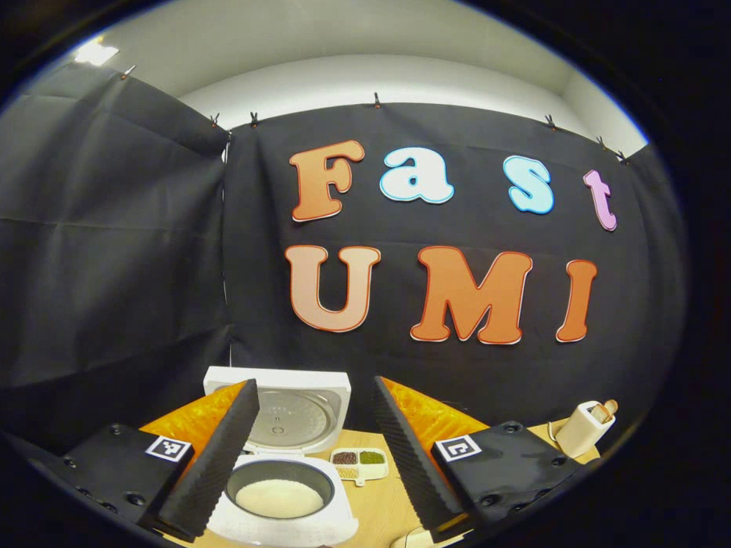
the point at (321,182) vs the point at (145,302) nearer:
point at (145,302)
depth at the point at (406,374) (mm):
726
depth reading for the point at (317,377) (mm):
356
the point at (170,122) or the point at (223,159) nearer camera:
point at (170,122)
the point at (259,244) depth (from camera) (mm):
912
